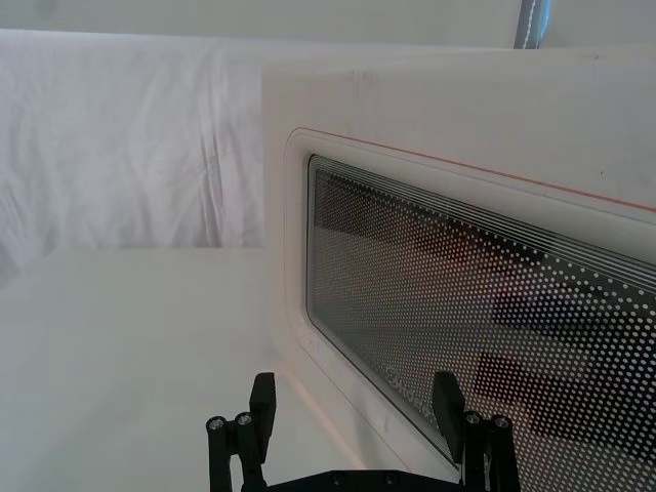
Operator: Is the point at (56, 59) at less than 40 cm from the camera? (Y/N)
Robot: N
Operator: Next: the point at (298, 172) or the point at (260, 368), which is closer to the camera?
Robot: The point at (298, 172)
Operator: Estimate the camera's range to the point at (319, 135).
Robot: ~24.7 cm
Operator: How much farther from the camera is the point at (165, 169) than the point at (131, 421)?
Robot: ~32.3 cm
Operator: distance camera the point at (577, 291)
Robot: ~14.5 cm
